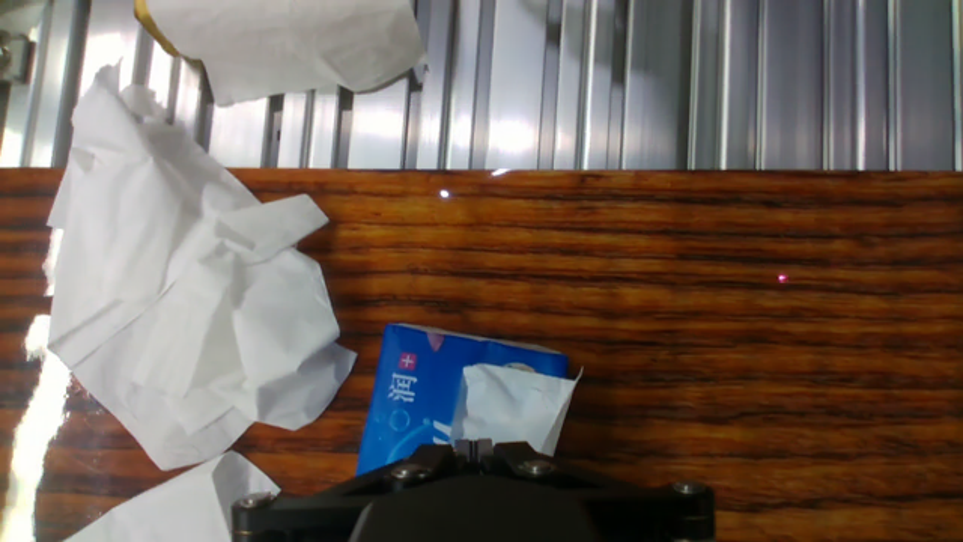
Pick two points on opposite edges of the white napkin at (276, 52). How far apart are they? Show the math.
Physical size ≈ 13.0 cm
Edge pixels: (179, 52), (423, 52)
Apparent size = 423 − 179 = 244 px
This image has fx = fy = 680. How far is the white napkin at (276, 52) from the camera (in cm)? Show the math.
Distance = focal length × physical size ÷ apparent size = 680 × 13.0 ÷ 244 = 36.2 cm
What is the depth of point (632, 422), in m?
0.373
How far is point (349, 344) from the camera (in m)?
0.377
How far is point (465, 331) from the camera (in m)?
0.378
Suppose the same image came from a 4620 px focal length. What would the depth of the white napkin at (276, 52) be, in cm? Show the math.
Distance = focal length × physical size ÷ apparent size = 4620 × 13.0 ÷ 244 = 246.1 cm
